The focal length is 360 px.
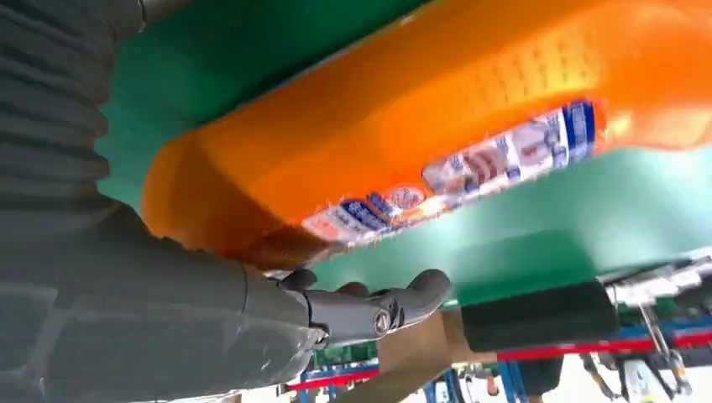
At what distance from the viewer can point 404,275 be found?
0.48 metres

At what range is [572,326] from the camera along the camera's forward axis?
24.14 inches

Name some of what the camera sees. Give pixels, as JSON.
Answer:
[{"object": "orange bottle", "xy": [437, 126]}]

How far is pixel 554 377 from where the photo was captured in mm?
2401

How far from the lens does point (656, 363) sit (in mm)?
3214
